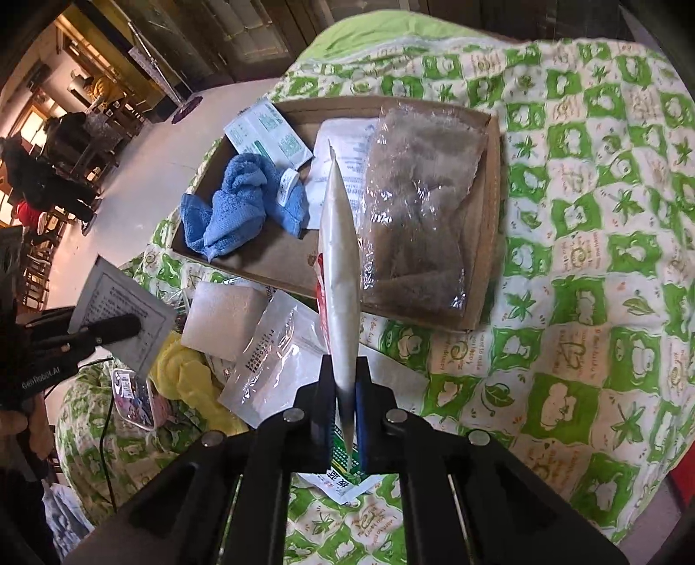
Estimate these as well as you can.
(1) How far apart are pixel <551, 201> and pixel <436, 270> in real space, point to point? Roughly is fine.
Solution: About 12 cm.
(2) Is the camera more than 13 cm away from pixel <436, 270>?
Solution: Yes.
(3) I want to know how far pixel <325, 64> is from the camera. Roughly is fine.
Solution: About 32 cm.
